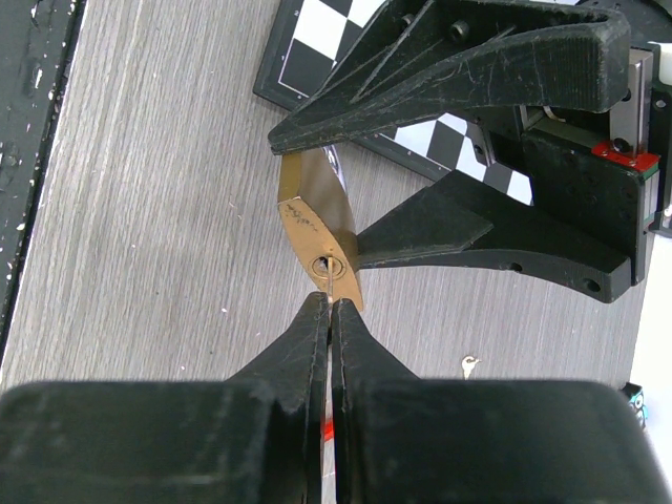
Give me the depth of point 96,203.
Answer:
29.2 cm
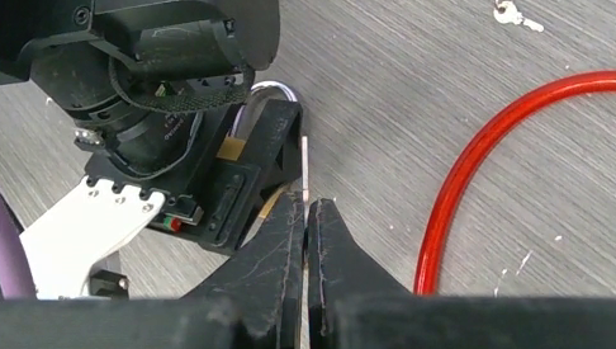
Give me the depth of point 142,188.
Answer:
29.5 cm
